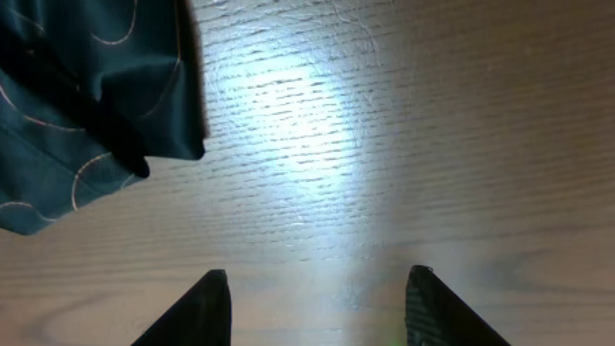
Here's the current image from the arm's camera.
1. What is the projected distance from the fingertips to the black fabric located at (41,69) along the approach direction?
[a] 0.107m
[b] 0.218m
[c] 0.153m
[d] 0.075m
a
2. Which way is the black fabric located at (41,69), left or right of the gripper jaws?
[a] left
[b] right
a
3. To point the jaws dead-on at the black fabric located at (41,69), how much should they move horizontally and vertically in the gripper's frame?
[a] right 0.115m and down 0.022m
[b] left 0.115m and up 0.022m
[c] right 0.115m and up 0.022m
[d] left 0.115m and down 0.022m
b
